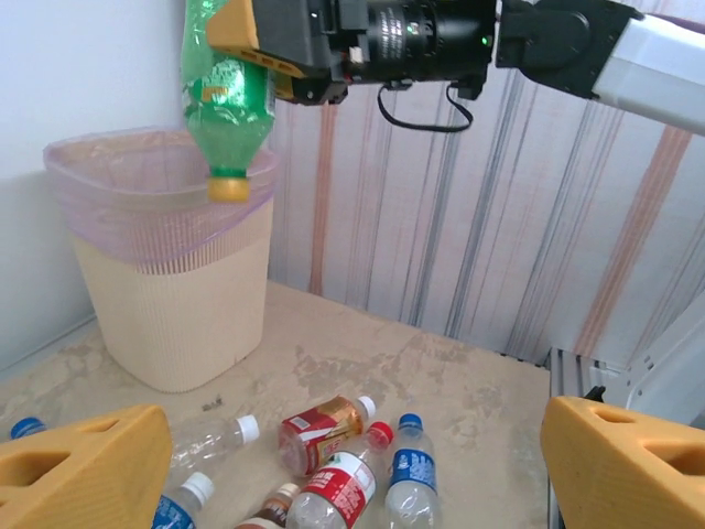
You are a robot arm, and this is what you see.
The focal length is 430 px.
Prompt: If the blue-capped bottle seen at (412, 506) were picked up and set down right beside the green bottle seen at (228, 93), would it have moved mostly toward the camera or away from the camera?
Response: toward the camera

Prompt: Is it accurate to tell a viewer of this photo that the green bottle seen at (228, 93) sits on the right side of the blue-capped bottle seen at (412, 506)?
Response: no

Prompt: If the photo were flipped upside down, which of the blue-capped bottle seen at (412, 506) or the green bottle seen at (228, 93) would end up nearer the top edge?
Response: the blue-capped bottle

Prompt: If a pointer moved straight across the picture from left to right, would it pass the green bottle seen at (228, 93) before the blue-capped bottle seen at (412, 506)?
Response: yes

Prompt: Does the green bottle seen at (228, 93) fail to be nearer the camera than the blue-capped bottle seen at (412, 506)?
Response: no

